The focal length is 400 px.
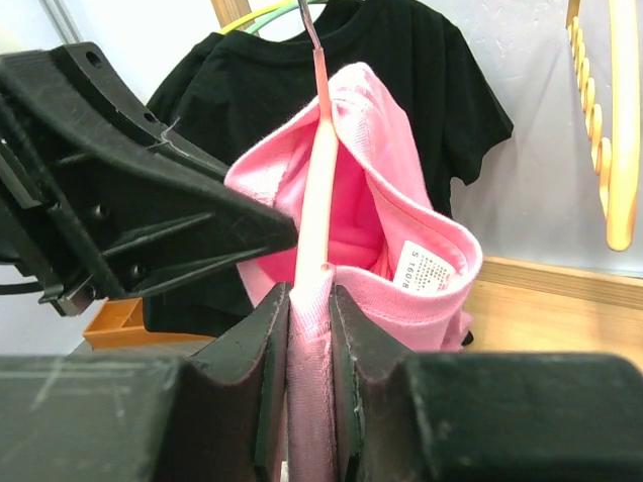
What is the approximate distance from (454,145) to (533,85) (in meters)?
0.15

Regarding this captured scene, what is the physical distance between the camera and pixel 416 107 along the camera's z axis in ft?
1.65

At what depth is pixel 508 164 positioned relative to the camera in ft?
2.11

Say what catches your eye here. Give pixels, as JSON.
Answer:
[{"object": "pink hanger", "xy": [318, 170]}]

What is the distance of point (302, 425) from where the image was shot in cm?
10.8

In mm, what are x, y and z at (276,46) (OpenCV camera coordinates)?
(-45, -192, 392)

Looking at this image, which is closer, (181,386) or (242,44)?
(181,386)

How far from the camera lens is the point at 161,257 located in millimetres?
173

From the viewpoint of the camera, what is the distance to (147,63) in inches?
31.50

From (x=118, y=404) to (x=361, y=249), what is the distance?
0.584 feet

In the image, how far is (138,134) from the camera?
167mm

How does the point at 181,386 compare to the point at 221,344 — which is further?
the point at 221,344

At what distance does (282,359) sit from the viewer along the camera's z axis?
9.6 cm

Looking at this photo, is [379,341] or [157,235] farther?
[157,235]

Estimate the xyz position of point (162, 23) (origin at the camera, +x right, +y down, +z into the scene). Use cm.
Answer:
(-29.7, -40.5, 73.2)

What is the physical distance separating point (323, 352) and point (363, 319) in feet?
0.06

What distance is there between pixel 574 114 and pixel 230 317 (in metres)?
0.55

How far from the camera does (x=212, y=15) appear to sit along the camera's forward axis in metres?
0.69
